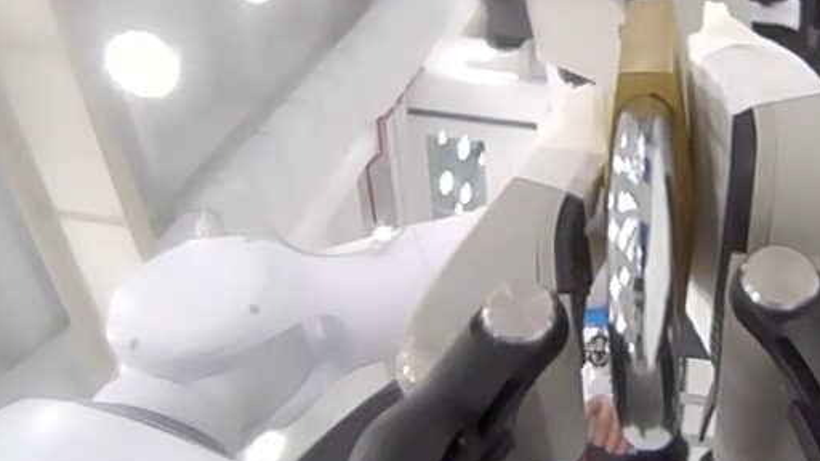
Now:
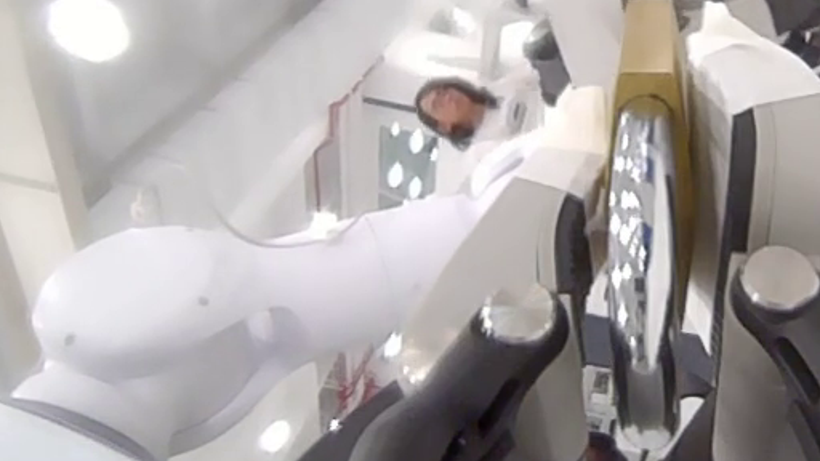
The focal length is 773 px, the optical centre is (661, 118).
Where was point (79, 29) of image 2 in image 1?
[132, 67]
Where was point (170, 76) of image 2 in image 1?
[222, 103]
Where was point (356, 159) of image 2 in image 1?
[406, 170]
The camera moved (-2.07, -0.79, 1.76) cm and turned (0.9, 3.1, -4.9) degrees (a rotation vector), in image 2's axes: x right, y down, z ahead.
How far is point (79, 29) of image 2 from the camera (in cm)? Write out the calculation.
Same point in image 1: (132, 67)
Lens distortion: too large to triangulate
Estimated depth ≈ 361.3 cm
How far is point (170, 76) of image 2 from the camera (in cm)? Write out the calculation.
Same point in image 1: (222, 103)
Lens distortion: small
Without the rotation = (222, 103) rotated by (-0.9, -3.1, 4.9) degrees = (168, 74)
Shift in x = 168 - 170 = -2 px, too small to triangulate
Estimated depth ≈ 430.9 cm
